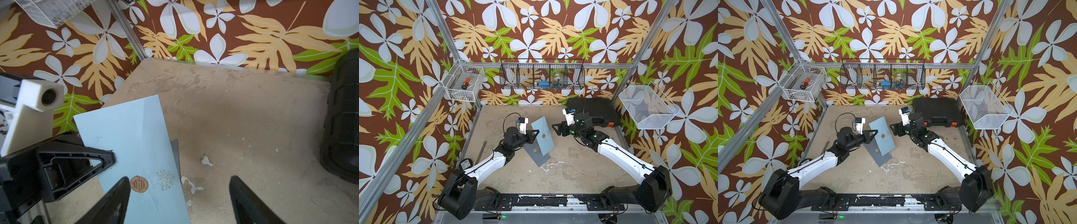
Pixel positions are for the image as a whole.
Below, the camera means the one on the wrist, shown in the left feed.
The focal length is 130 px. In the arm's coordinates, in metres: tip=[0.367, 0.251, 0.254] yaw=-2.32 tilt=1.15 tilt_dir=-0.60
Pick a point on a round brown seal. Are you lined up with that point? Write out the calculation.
Round brown seal: at (139, 184)
Where the gripper would land if lowered straight down: (214, 205)
Gap right in the image ≈ -0.082 m
Gap up in the image ≈ 0.014 m
Image right, in the arm's axes = (cos(yaw), sin(yaw)) = (cos(-2.32), sin(-2.32)) = (-0.681, -0.732)
Image up, in the arm's axes = (-sin(yaw), cos(yaw)) = (0.732, -0.681)
Move = gap right × image right + gap up × image up = -0.082 × (-0.681, -0.732) + 0.014 × (0.732, -0.681) = (0.066, 0.050) m
Target = tip + move = (0.367, 0.251) + (0.066, 0.050) = (0.433, 0.301) m
Distance to move = √(0.066² + 0.050²) = 0.083 m
Lined up (within 0.02 m)? 0.083 ≥ 0.02, so no
